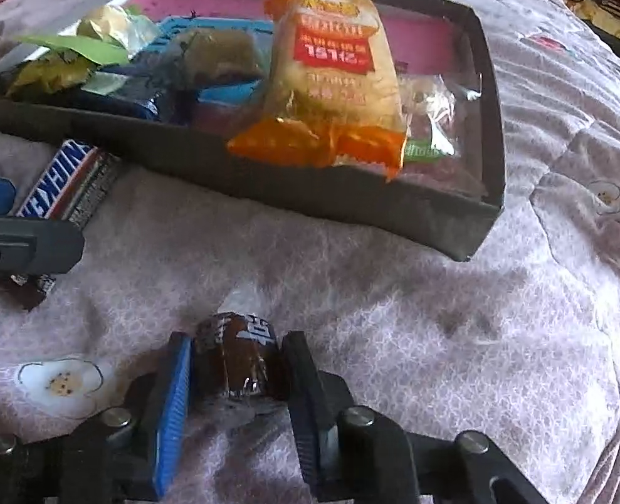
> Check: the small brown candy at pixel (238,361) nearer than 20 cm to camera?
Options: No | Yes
Yes
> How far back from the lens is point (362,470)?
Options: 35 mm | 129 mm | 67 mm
67 mm
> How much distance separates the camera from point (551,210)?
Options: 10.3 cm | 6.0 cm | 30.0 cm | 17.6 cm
17.6 cm
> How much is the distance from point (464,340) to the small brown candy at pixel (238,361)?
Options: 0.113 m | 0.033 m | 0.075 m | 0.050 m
0.075 m
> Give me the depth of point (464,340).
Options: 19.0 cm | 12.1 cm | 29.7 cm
12.1 cm
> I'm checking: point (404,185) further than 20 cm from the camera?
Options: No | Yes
No
